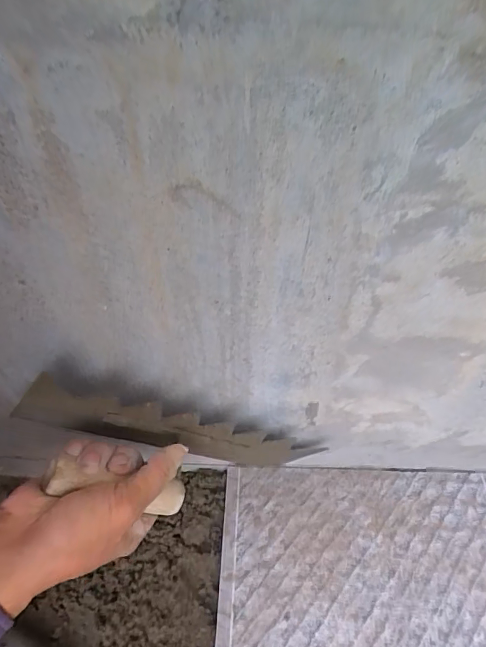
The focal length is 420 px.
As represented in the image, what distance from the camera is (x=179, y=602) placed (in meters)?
0.416

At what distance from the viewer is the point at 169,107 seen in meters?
0.206

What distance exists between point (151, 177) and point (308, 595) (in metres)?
0.391

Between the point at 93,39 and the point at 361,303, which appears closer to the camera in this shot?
the point at 93,39

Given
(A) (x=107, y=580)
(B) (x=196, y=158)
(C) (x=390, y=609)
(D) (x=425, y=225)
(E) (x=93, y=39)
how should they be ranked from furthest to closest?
1. (A) (x=107, y=580)
2. (C) (x=390, y=609)
3. (D) (x=425, y=225)
4. (B) (x=196, y=158)
5. (E) (x=93, y=39)

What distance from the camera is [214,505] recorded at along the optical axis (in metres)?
0.463

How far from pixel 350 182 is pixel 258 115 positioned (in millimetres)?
62

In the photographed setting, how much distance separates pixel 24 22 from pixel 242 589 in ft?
1.475

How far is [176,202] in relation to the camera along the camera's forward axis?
246mm

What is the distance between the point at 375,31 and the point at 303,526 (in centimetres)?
42.5

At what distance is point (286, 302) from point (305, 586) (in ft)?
0.936

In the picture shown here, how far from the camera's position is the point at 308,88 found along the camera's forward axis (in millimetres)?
204

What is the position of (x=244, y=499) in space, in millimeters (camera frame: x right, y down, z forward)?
(1, 191, 461)

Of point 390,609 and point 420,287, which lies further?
point 390,609

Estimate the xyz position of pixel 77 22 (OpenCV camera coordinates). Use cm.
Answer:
(-6.9, -12.6, 17.8)

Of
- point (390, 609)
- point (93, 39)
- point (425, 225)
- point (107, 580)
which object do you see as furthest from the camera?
point (107, 580)

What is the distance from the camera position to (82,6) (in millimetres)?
174

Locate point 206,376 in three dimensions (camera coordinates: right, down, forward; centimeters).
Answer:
(-3.1, 4.6, 37.0)

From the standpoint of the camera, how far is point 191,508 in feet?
1.528

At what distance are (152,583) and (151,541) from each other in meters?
0.038

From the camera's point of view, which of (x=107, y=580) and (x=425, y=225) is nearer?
(x=425, y=225)

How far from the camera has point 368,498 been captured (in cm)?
45.6

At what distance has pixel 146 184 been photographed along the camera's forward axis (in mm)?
237
